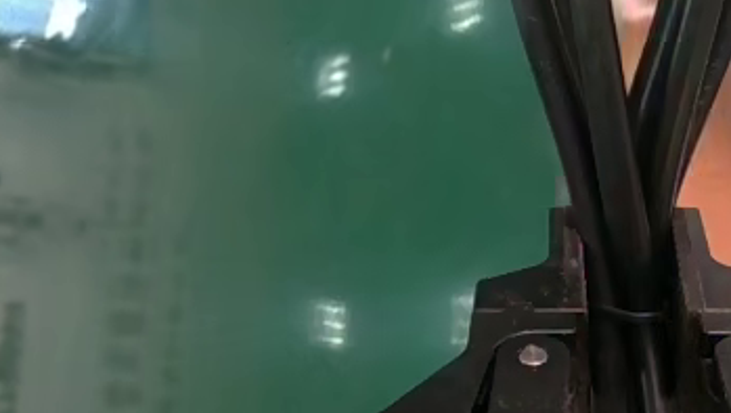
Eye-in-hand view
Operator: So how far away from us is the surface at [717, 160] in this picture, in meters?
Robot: ~0.300m
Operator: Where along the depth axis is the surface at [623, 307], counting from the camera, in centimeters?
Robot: ~14.3cm
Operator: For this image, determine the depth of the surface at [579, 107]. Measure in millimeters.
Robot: ~142mm
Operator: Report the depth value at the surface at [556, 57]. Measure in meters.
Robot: ~0.140m
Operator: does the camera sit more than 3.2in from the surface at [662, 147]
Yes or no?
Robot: yes
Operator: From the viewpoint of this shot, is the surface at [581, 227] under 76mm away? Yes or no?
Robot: no
